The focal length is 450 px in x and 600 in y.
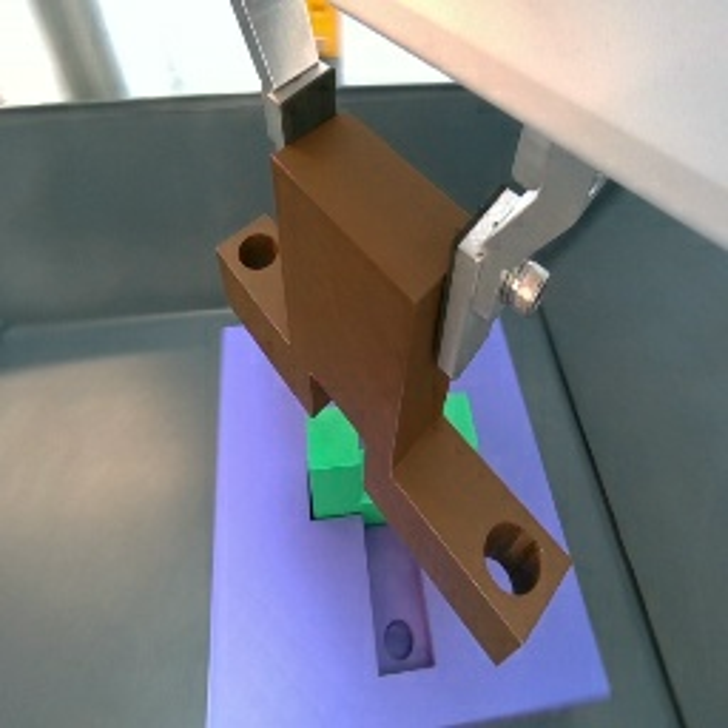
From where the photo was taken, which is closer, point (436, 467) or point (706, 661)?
point (436, 467)

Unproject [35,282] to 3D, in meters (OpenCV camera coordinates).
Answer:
(-0.297, -0.056, 0.408)

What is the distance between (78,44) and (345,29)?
220 millimetres

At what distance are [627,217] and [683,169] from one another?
1.328 ft

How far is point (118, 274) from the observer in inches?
16.22

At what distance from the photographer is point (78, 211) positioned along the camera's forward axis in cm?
37.9

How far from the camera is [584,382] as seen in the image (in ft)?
1.294

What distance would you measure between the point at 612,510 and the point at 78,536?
0.419m

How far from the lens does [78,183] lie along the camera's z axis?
36.7 cm

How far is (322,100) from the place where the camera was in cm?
13.8

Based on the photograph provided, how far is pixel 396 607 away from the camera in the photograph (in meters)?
0.290

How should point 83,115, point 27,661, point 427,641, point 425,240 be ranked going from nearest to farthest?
point 425,240 < point 427,641 < point 27,661 < point 83,115

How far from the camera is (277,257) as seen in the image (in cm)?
21.5

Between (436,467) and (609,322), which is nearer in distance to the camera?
(436,467)

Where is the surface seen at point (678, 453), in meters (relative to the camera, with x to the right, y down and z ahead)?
(0.239, 0.050, 0.326)

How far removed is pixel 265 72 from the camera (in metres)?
0.127

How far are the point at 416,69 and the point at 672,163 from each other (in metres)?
0.390

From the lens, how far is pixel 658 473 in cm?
33.3

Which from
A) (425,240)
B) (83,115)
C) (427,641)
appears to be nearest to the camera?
(425,240)

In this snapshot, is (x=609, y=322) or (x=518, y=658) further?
(x=609, y=322)

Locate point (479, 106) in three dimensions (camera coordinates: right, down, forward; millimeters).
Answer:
(104, -163, 372)

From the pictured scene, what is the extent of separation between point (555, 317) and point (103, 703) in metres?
0.439

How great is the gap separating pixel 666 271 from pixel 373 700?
33.7cm
